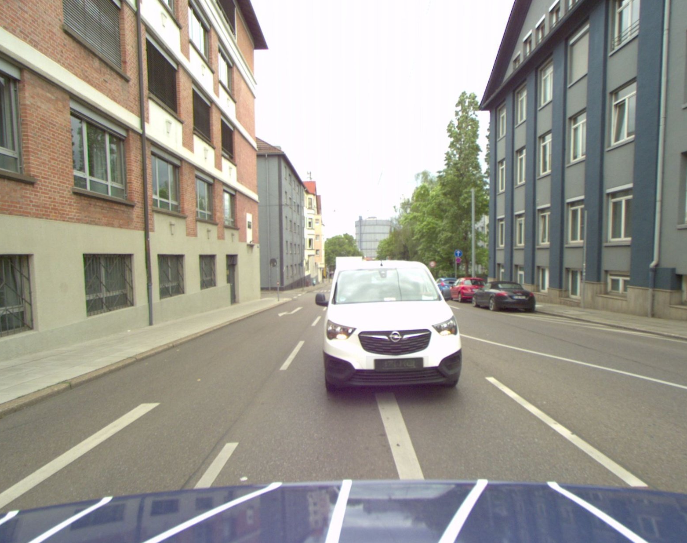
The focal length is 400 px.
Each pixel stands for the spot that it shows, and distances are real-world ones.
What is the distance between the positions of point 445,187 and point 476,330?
37462 mm

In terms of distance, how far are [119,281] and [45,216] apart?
3.23 metres

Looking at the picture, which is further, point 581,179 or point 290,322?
point 581,179

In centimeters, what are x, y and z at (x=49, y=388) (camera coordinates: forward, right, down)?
(627, -461, 184)

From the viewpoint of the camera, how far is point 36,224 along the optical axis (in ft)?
27.7

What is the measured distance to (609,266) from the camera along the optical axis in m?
16.1

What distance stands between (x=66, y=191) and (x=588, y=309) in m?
18.9

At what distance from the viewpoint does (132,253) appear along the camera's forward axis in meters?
12.0

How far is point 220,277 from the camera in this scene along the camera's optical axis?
2020cm

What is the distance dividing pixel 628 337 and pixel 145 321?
46.6ft

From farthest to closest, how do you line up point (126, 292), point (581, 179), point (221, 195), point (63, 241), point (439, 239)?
point (439, 239)
point (221, 195)
point (581, 179)
point (126, 292)
point (63, 241)

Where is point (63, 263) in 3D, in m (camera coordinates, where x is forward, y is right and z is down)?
(9.17, -6.35, -0.18)

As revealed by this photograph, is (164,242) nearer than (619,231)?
Yes

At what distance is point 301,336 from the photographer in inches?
448

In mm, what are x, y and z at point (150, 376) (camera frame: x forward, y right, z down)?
(7405, -3569, 1946)

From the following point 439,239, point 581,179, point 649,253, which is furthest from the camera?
point 439,239

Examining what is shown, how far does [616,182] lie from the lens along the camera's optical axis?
1561cm

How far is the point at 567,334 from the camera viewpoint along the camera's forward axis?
11212mm

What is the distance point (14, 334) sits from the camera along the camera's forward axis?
8.16 metres

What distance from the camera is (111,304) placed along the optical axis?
11.1 metres

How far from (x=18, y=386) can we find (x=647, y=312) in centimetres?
1723

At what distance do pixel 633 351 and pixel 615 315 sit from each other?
24.0 ft

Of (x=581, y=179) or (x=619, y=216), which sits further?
(x=581, y=179)
